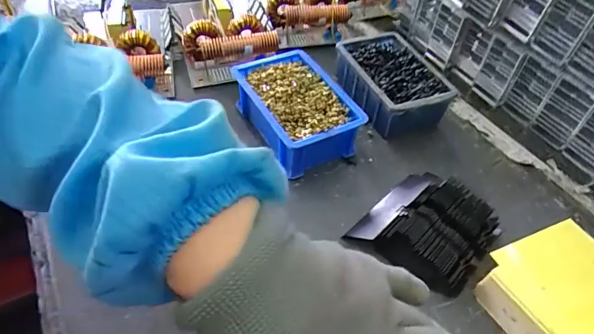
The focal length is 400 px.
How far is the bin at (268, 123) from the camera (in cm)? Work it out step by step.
Endpoints: (264, 58), (338, 158)
Real size ~ 14.5 cm
Apparent size = sqrt((338 - 264)**2 + (158 - 58)**2) = 124 px
Distance = focal length * real size / apparent size = 400 * 14.5 / 124 = 46.8 cm
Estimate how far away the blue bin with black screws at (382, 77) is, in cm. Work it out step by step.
Endpoints: (344, 41), (433, 125)
Real size ~ 15.7 cm
Apparent size = sqrt((433 - 344)**2 + (125 - 41)**2) = 122 px
Distance = focal length * real size / apparent size = 400 * 15.7 / 122 = 51.5 cm
